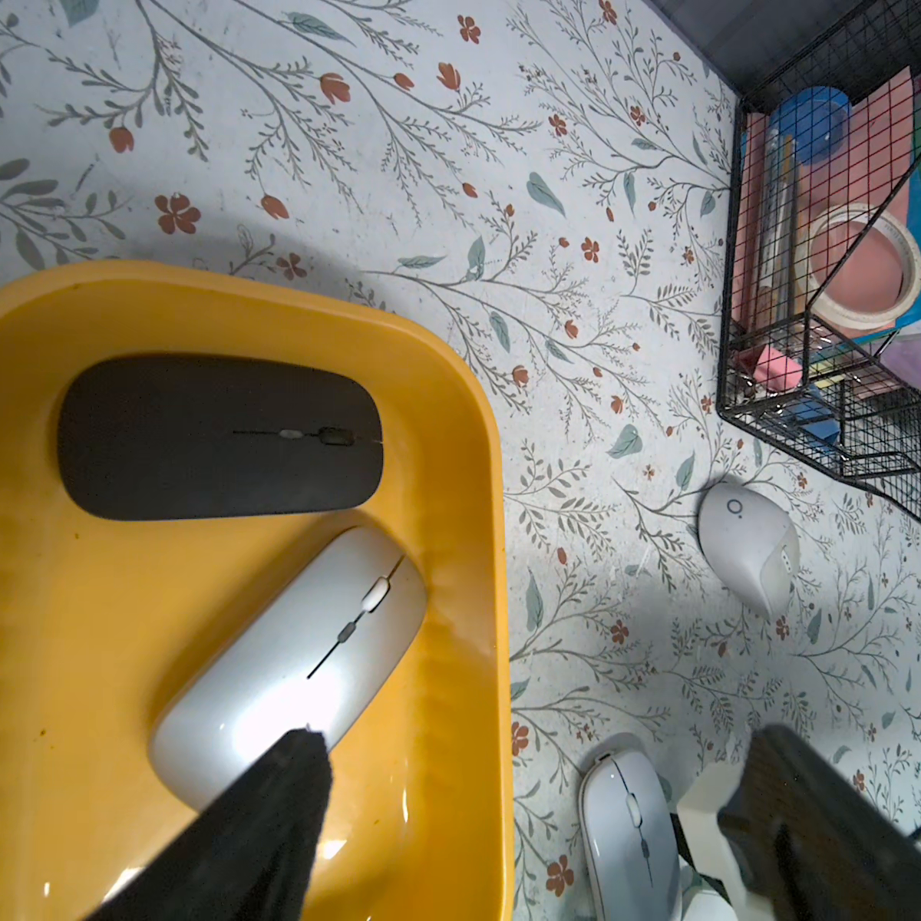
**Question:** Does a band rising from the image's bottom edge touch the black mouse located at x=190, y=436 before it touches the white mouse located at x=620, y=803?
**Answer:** No.

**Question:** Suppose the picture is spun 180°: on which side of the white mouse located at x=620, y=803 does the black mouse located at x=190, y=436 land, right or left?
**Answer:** Right.

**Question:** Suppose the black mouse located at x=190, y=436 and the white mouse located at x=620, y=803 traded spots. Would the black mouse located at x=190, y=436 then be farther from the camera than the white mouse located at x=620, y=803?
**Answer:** Yes.

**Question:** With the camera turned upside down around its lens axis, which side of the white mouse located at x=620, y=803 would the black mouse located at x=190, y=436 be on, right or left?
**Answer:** Right.

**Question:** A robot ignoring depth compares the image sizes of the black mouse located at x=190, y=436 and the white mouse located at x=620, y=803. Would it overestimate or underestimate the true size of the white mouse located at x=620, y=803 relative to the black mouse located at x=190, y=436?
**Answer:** Underestimate.

